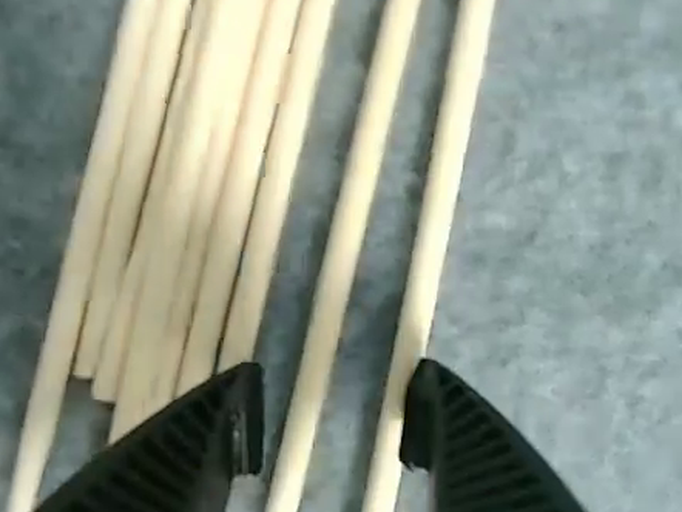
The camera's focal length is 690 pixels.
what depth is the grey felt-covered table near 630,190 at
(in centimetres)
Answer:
12.8 centimetres
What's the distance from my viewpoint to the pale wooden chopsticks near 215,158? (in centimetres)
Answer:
12.5 centimetres
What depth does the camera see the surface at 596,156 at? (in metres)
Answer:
0.128 metres
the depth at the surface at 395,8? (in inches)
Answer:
4.9 inches
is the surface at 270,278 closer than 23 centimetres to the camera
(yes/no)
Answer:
yes
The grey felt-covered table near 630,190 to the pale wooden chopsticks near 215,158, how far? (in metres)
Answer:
0.075 metres
